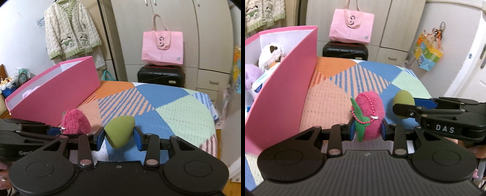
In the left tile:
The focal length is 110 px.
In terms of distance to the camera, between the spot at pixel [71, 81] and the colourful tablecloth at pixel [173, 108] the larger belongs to the spot at pixel [71, 81].
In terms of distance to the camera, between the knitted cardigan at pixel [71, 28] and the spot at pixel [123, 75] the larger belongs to the spot at pixel [123, 75].
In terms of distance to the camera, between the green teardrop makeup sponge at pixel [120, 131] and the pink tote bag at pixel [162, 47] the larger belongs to the pink tote bag.
